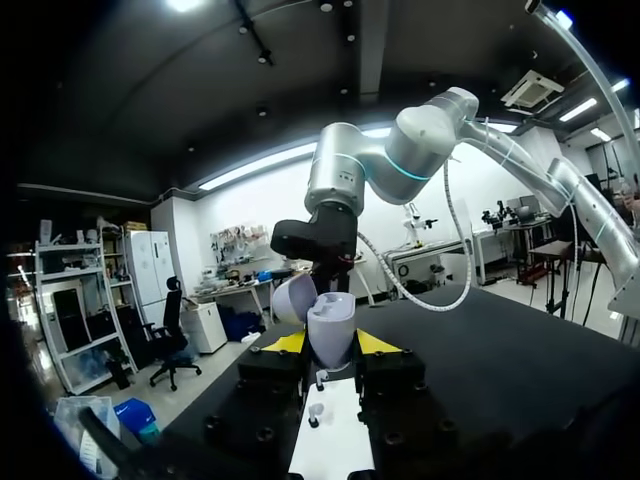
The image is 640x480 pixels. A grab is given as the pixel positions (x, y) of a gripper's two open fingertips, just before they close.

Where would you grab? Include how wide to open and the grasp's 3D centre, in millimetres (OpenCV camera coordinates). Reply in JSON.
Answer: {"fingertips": [[292, 422], [345, 414]], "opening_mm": 67, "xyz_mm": [-20, 206, 198]}

